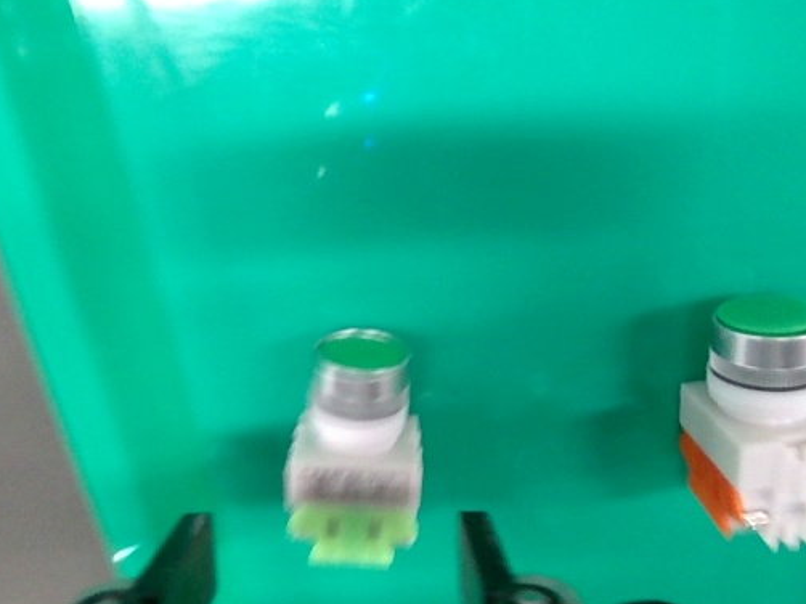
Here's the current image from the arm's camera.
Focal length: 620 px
Can you see the green-capped button? Yep.
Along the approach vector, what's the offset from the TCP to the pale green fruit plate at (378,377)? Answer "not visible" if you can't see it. not visible
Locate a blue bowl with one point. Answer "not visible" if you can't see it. not visible
